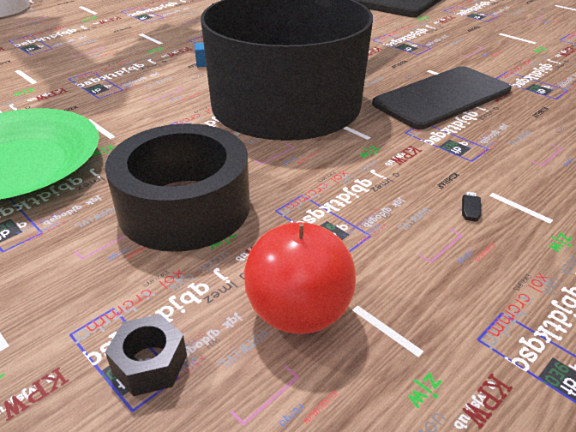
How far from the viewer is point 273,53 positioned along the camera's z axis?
1.496 feet

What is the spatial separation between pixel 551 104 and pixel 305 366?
438mm

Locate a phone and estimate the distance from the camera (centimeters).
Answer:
[441,97], 57.0 centimeters

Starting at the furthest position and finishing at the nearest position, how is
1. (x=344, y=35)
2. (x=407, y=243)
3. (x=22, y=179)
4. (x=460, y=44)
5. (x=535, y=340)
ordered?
1. (x=460, y=44)
2. (x=344, y=35)
3. (x=22, y=179)
4. (x=407, y=243)
5. (x=535, y=340)

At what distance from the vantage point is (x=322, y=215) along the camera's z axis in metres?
0.42

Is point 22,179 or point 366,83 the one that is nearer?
point 22,179

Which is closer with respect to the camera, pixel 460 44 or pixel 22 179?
pixel 22 179

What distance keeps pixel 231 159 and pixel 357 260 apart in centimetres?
12.1

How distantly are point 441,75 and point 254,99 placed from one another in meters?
0.25

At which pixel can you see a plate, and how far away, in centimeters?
(3, 155), 48.0 centimeters

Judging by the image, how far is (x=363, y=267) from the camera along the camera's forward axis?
37.5 centimetres

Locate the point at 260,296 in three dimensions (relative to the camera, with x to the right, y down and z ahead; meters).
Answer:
(-0.016, 0.046, 0.299)

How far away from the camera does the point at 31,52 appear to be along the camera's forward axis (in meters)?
0.69

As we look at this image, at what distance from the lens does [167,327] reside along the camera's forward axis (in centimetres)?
30.4

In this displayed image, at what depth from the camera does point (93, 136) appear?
1.567 ft

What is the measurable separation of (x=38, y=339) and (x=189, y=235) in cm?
12.0

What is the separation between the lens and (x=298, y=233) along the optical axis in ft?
1.00

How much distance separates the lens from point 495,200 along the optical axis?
1.441 feet

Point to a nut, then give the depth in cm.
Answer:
[140, 340], 31.1 cm

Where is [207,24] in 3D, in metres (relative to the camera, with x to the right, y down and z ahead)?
(-0.082, -0.197, 0.532)
